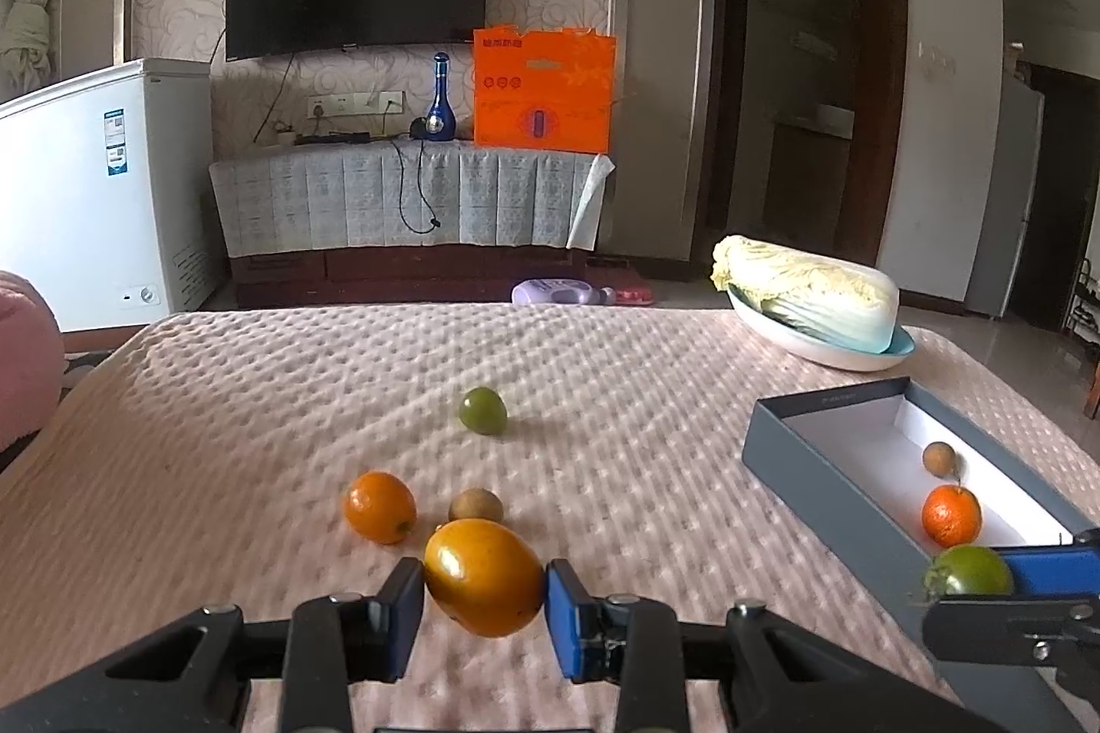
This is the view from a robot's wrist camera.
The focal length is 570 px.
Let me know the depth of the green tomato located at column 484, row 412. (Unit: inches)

I'd say 13.1 in.

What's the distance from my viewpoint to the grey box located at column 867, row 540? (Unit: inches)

Roughly 8.9 in from the viewpoint.

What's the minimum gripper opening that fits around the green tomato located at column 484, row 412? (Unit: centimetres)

The green tomato located at column 484, row 412: about 2.7 cm.

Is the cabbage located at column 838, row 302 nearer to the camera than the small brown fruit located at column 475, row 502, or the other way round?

The small brown fruit, it seems.

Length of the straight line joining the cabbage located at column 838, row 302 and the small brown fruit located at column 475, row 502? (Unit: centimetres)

40.2 cm

